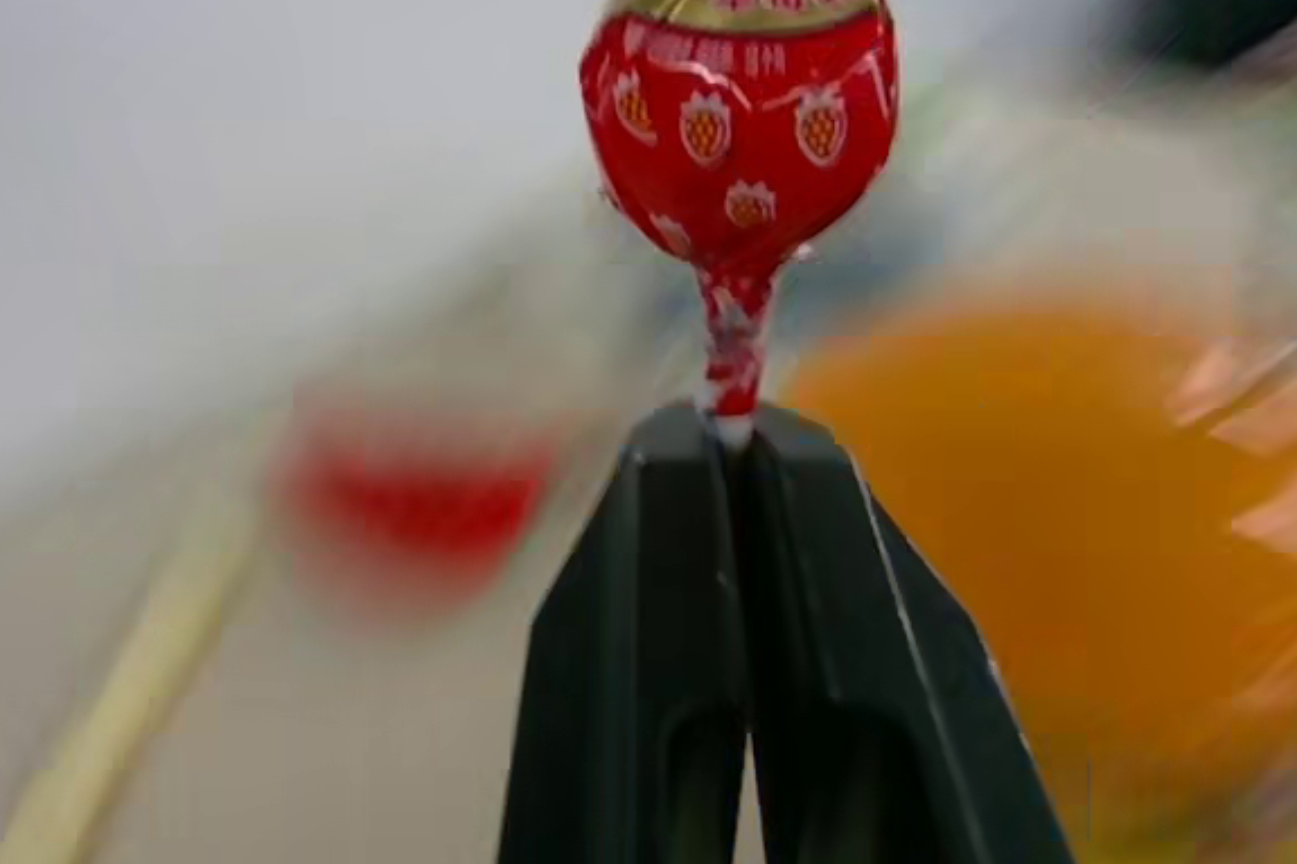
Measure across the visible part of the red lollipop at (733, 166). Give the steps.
Real span ≈ 2.7 cm
Edges: (582, 90), (836, 218)
Span in the image = √((836 − 582)² + (218 − 90)²) = 284 px
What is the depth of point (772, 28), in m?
0.076
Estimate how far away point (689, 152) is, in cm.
7.8
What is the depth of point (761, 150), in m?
0.077
